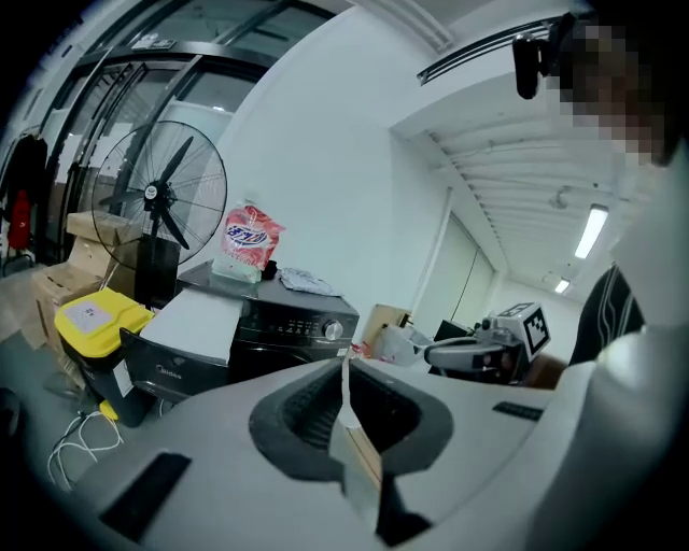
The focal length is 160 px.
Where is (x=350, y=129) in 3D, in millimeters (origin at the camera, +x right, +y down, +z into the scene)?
(53, -1253, 1092)

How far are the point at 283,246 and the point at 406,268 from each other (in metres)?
1.262

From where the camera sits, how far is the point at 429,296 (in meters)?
2.219

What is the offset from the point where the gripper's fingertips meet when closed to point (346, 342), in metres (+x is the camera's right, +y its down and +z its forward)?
(-0.001, 0.189, 0.466)

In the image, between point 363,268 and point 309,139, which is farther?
point 363,268

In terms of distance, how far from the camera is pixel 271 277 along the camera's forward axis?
677 mm

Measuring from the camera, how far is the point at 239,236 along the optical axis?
19.61 inches

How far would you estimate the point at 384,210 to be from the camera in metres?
1.419

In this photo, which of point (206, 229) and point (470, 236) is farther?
point (470, 236)

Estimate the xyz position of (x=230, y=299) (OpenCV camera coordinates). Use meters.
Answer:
(-0.310, 0.061, 0.391)

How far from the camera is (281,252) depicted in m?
1.143

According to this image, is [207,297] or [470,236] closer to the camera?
[207,297]

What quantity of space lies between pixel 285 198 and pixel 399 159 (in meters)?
1.180

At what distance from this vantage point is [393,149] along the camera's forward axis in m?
1.297

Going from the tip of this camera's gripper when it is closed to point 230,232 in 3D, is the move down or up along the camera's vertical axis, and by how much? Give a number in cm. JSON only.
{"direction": "up", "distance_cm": 20.5}

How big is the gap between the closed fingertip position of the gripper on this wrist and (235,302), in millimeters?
417

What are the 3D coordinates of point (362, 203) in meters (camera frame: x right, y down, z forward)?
(0.155, -0.629, 1.311)

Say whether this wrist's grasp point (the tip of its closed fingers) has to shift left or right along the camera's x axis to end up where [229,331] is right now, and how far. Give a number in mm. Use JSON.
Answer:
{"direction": "left", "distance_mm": 280}

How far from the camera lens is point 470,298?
3.053m

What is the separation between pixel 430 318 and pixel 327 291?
2.286m

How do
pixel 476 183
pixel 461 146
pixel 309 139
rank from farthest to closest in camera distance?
pixel 476 183 → pixel 461 146 → pixel 309 139

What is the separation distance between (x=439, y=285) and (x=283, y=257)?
2262 mm

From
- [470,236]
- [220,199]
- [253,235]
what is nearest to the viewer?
[253,235]

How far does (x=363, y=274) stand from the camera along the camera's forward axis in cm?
148.4

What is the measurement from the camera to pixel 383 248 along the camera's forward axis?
1510 mm

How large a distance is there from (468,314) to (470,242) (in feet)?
5.729

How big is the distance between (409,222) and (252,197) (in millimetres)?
1452
